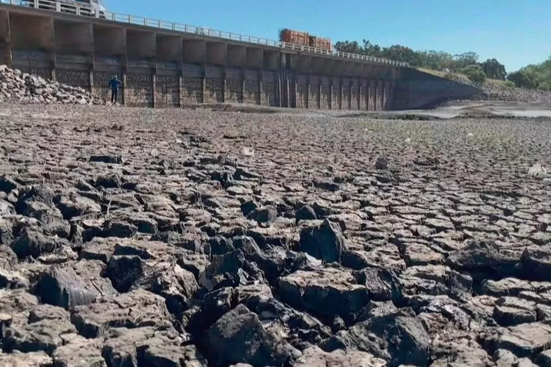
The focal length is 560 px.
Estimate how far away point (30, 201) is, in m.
3.844
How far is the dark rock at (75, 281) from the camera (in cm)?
242.6
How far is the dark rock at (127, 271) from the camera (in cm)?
273.2
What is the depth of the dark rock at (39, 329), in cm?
208.4
